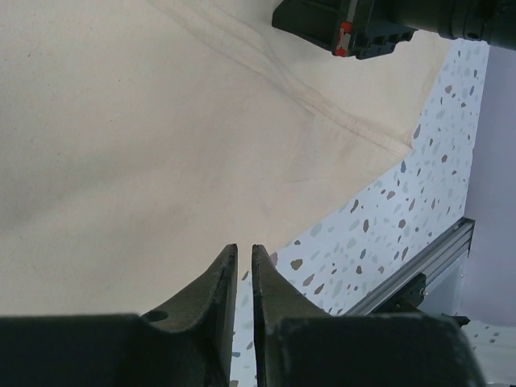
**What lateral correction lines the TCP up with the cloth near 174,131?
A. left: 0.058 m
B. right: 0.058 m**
A.

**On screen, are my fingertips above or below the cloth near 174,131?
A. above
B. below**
B.

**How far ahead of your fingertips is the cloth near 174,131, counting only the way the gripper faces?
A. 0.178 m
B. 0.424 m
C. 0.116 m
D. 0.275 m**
C.

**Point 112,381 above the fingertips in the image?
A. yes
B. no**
B.

